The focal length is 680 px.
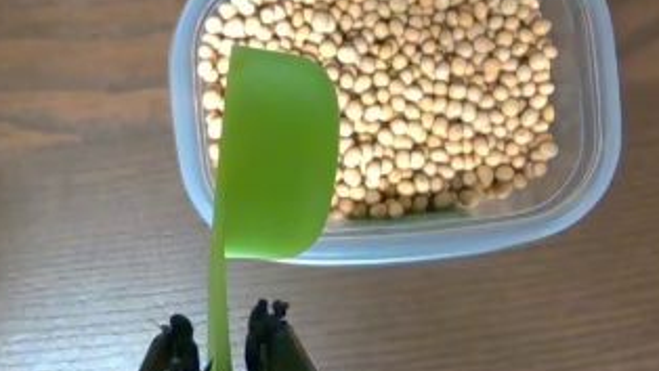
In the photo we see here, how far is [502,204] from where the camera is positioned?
0.279 m

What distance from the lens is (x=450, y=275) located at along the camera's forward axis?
1.112ft

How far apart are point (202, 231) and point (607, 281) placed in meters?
0.191

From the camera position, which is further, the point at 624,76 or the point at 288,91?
the point at 624,76

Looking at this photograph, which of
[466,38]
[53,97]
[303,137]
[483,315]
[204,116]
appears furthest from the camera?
[483,315]

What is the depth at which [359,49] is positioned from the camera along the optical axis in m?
0.271

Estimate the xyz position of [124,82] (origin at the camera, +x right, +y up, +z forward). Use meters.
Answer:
(-0.097, 0.049, 0.310)

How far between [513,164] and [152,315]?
6.82 inches

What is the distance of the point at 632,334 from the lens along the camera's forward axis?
0.354 meters

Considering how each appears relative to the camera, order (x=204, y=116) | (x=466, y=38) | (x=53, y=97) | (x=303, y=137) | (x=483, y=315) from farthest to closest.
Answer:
(x=483, y=315) > (x=53, y=97) > (x=466, y=38) > (x=204, y=116) > (x=303, y=137)

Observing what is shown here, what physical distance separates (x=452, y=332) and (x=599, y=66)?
0.142m

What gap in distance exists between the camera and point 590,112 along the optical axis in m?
0.269

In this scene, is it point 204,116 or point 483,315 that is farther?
point 483,315

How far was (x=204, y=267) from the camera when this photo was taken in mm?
321

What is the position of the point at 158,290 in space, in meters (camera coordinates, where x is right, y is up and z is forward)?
(-0.081, -0.050, 0.318)

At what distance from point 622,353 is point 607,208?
0.224ft

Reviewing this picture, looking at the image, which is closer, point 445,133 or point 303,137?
point 303,137

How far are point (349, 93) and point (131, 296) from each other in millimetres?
143

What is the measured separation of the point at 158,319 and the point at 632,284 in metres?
0.223

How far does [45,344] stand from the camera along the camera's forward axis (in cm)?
31.2

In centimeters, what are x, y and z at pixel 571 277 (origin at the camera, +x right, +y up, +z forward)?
(11.1, -4.2, 34.8)

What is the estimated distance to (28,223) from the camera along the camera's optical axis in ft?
1.007

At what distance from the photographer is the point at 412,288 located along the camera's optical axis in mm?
337
